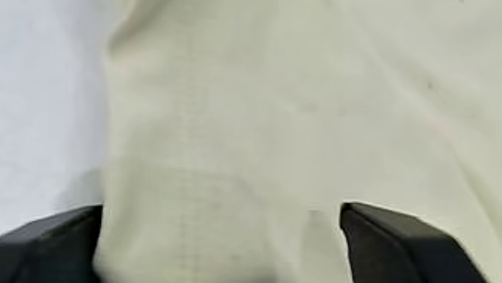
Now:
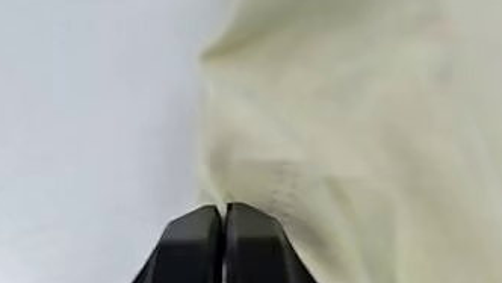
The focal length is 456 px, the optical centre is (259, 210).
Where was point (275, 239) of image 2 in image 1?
on the gripper
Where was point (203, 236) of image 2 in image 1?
on the gripper
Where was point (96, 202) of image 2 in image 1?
out of view
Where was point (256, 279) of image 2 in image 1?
on the gripper
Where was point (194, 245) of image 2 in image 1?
on the gripper
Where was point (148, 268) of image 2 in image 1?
on the gripper
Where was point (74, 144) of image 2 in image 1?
out of view
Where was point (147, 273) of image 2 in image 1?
on the gripper
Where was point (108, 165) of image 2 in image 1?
out of view
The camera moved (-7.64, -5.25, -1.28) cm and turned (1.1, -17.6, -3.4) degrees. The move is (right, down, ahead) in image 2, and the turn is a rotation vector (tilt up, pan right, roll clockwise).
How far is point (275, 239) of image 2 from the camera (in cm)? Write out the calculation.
Same point in image 1: it moves with the camera, so can't triangulate
Estimated depth: about 7.7 cm
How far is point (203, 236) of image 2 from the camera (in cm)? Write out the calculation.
Same point in image 1: it moves with the camera, so can't triangulate
Estimated depth: about 7.7 cm
